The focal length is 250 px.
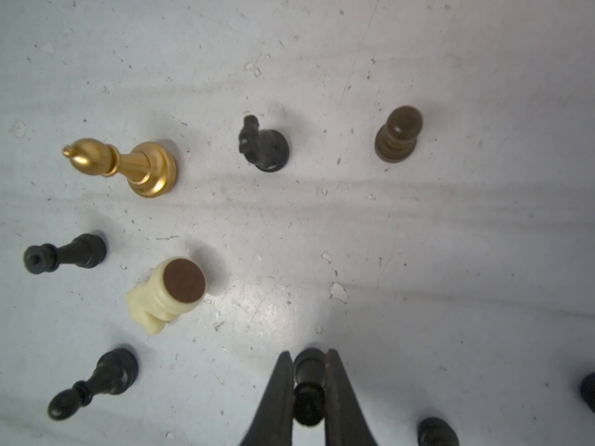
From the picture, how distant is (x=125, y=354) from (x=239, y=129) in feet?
0.399

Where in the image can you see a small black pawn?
[309,380]

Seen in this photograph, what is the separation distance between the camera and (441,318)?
10.1 cm

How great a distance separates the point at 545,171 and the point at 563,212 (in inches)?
0.63

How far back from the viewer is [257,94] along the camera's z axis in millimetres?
118

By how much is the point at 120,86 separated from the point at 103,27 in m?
0.032

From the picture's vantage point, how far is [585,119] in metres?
0.089

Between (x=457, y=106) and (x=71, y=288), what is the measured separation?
21.1 centimetres

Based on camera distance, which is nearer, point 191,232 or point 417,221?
point 417,221

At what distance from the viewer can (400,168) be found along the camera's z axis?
10.4 centimetres

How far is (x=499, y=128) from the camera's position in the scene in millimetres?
95

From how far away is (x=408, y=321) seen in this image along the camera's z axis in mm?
104

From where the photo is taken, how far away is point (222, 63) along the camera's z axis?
0.399ft

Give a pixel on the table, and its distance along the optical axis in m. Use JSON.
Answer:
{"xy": [464, 250], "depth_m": 0.099}

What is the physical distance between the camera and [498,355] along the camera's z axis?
0.096 m

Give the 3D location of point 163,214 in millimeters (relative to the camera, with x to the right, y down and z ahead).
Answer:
(-68, -4, 130)

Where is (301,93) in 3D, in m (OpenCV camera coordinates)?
(0.002, -0.055, 0.113)
